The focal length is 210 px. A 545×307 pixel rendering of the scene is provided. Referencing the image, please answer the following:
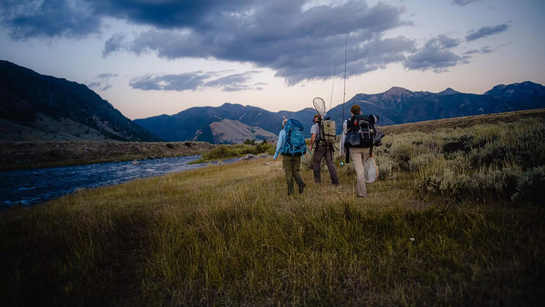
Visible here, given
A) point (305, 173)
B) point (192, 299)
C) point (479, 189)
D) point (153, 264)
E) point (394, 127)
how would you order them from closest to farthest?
point (192, 299) < point (153, 264) < point (479, 189) < point (305, 173) < point (394, 127)

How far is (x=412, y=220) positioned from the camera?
381cm

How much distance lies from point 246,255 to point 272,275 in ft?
2.12

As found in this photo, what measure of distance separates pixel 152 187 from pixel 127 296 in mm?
8219

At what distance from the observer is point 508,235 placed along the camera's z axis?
9.72 ft

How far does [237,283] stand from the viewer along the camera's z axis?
2.91 m

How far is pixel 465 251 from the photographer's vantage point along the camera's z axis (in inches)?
112

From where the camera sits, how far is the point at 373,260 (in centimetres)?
299

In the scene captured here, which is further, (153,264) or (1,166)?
(1,166)

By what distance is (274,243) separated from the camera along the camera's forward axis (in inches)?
145

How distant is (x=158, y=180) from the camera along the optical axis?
520 inches

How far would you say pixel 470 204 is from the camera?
13.7ft

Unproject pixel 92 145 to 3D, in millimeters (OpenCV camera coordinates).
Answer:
(-32169, -1461, 37375)

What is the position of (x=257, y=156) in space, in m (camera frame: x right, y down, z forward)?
(-2.30, 0.42, 31.94)

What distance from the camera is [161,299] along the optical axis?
2.80m

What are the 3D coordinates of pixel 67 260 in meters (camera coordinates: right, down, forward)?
(-3.70, 1.93, 3.77)

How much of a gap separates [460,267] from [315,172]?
587cm

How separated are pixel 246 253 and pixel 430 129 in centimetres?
2825

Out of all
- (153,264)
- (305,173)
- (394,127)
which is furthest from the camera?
(394,127)

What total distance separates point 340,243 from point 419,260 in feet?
3.52

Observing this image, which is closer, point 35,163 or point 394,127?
point 35,163

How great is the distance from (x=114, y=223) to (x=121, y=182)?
13971 millimetres

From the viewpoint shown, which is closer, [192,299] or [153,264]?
[192,299]
